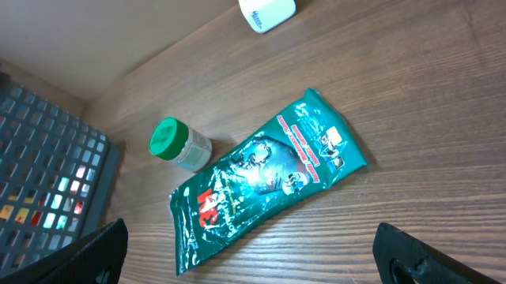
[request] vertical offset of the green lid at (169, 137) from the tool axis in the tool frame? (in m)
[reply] Down 0.082 m
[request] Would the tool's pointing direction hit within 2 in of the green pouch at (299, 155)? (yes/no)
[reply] No
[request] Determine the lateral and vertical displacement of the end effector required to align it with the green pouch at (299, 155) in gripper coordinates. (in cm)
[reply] Right 6.0 cm / down 7.8 cm
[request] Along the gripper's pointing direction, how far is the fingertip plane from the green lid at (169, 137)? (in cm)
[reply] 27.7 cm
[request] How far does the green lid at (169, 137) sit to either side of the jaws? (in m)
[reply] Left 0.122 m
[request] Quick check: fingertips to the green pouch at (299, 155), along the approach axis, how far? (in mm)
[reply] 214 mm
